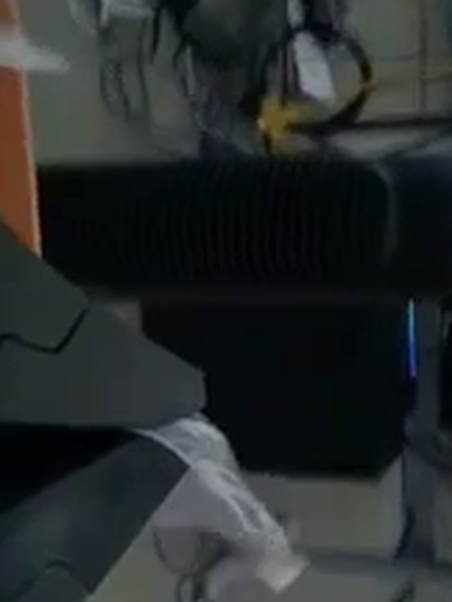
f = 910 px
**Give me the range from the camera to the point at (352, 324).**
6.7 feet.

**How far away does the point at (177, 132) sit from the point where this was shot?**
7.9 feet.

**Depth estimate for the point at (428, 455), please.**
7.9 feet.

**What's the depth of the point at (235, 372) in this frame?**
7.1 feet.

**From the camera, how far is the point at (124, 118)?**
7.1 feet.

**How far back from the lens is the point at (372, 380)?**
6.7 feet.

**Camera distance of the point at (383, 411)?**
6.6 feet.

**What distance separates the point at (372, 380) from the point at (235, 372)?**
1.1 feet.

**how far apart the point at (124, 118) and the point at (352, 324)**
2.4 feet.

